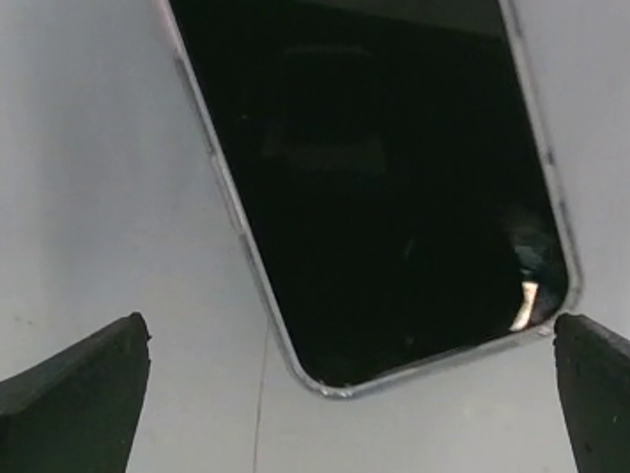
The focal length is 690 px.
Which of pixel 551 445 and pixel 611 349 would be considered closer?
pixel 611 349

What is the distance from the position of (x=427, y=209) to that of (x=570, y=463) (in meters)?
0.086

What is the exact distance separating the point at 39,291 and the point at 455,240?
4.12 inches

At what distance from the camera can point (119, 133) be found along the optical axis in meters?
0.169

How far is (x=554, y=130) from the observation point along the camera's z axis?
16.8 cm

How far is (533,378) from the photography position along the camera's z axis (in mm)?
183

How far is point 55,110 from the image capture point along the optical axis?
0.168 m

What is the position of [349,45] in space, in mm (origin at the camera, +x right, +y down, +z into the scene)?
(8, -43, 157)

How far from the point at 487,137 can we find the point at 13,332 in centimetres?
12.8

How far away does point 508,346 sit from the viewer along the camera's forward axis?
6.96 inches

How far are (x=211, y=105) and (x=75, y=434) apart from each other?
79 mm

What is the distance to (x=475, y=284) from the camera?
0.168 m

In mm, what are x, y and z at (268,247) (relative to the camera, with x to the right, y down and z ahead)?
(-11, 3, 167)

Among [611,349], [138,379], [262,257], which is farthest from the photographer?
[262,257]

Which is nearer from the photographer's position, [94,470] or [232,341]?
[94,470]

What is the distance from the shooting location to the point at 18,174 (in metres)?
0.171

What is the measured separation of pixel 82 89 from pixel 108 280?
4.7 centimetres

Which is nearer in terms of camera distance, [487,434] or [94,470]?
[94,470]

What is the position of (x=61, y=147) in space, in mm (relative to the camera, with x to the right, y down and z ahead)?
(-61, -21, 170)

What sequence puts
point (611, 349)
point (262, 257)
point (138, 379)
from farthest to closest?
point (262, 257), point (138, 379), point (611, 349)

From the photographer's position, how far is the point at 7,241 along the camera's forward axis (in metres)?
0.175

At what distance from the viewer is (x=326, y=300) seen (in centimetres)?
17.0

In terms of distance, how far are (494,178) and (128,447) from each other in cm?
10.1
